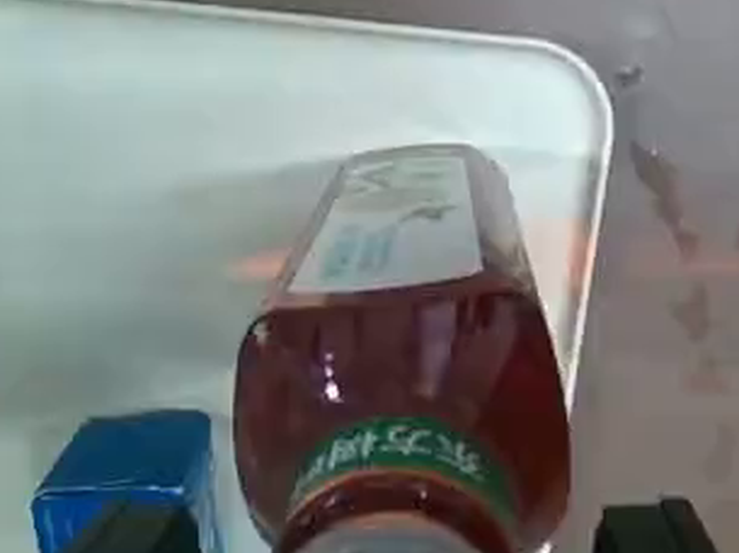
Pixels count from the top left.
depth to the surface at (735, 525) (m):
0.40
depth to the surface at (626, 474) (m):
0.40
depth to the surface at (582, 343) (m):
0.38
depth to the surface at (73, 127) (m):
0.36
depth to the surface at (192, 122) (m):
0.36
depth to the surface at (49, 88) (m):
0.36
